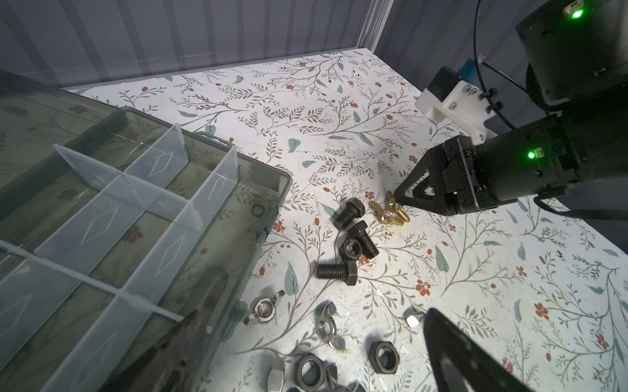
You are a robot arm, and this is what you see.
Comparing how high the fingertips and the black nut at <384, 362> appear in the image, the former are higher.
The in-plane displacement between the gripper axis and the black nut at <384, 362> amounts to 65 mm to the right and 130 mm down.
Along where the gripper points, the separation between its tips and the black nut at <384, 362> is 52 mm.
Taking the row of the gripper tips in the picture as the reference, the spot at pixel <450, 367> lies below it.
